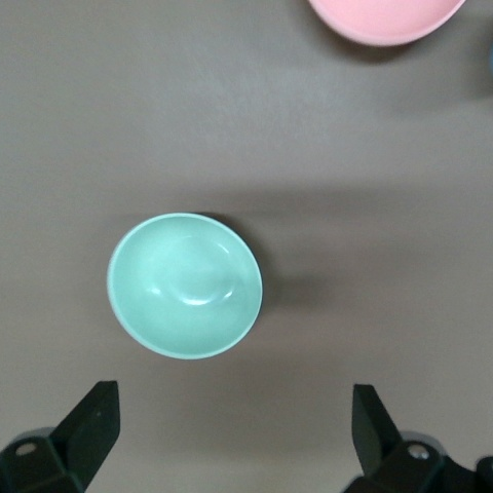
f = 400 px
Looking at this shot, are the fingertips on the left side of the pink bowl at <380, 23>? Yes.
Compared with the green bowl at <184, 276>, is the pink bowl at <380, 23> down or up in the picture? up
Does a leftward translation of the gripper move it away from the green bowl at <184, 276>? No.
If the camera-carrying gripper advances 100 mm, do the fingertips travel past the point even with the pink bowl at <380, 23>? No.
